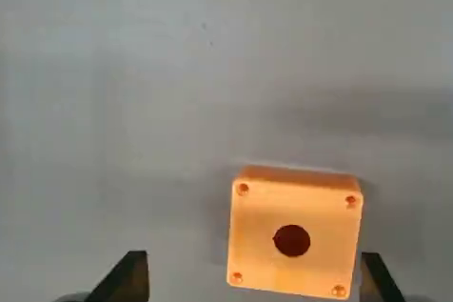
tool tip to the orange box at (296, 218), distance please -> 2.6 in
